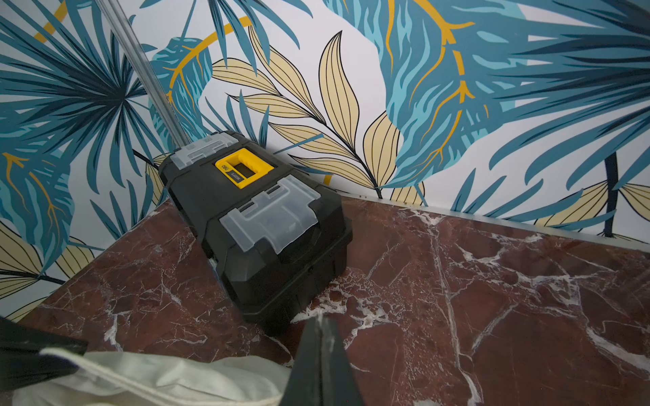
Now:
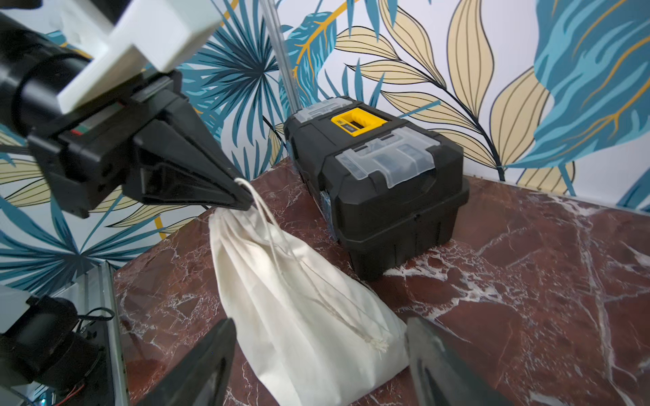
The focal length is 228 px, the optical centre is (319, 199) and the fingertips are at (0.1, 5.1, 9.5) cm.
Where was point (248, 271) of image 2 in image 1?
out of view
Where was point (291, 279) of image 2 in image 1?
out of view
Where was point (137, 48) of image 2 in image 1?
out of view
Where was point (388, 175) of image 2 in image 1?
[274, 241]
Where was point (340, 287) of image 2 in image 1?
[228, 393]
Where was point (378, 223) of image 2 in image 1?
[274, 287]
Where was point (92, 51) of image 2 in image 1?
out of view
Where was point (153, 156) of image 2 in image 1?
out of view
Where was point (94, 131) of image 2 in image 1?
out of view
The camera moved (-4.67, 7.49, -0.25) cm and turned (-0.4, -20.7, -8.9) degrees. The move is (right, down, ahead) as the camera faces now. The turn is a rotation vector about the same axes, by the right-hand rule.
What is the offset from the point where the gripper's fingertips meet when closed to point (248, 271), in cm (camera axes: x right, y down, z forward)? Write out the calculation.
Match in image 1: out of view, so can't triangulate
Estimated depth ≈ 19.4 cm
Right of the camera ≈ -6.0 cm
Down from the camera ≈ 5.7 cm
Offset = (right, down, depth) - fingertips = (-6.0, 5.7, 19.4) - (0.1, 5.1, 9.5) = (-6.1, 0.6, 9.9) cm
Between the fingers? no
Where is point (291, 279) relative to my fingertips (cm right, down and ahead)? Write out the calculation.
Match in image 1: out of view, so can't triangulate
Estimated depth ≈ 20.1 cm
Right of the camera ≈ -2.5 cm
Down from the camera ≈ 6.5 cm
Offset = (right, down, depth) - fingertips = (-2.5, 6.5, 20.1) - (0.1, 5.1, 9.5) = (-2.6, 1.4, 10.6) cm
Between the fingers? no
